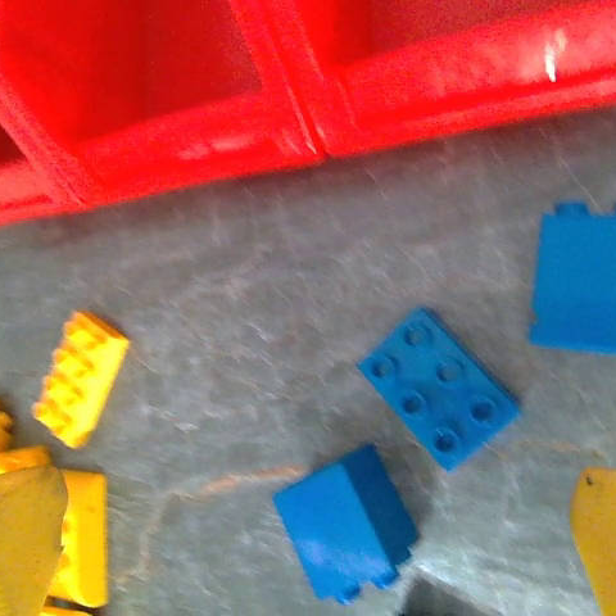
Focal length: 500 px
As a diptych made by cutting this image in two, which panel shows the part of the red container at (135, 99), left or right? left
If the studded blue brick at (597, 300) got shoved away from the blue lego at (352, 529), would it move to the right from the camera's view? yes
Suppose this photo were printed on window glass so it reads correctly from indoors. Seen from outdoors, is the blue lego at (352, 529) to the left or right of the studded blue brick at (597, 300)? right
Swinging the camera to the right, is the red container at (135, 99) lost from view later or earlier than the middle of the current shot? earlier
